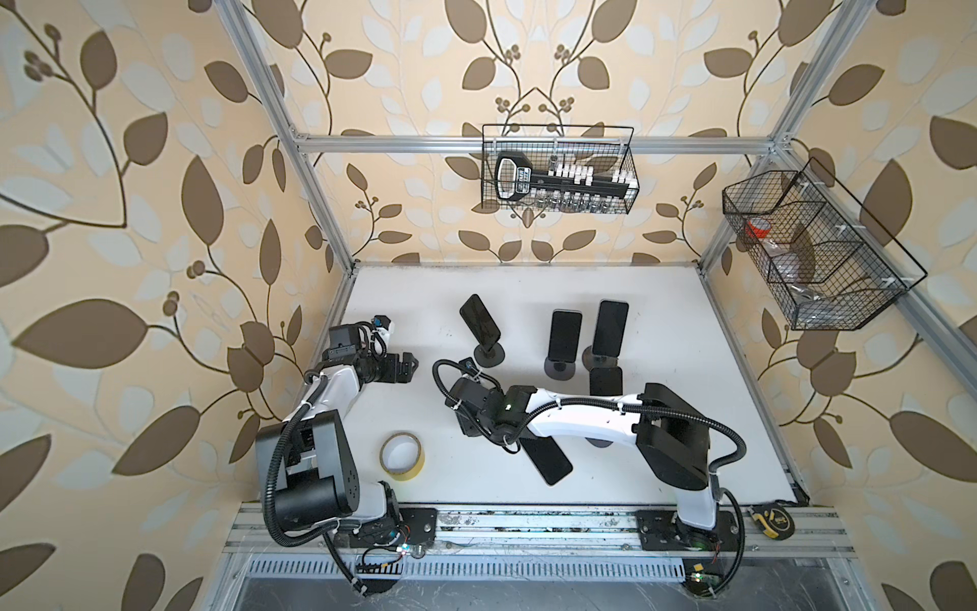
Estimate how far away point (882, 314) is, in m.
0.661
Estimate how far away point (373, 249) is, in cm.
122.7
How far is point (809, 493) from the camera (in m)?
0.841
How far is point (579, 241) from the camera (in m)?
1.188
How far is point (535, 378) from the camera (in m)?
0.983
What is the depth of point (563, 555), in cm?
72.9
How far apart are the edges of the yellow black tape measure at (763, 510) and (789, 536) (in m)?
0.057
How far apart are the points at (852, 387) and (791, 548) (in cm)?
34.2
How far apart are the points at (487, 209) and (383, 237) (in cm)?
34.4
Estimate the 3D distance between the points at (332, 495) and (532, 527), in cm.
48.1
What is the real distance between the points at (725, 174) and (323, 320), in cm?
122.6
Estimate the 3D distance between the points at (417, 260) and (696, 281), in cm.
91.2
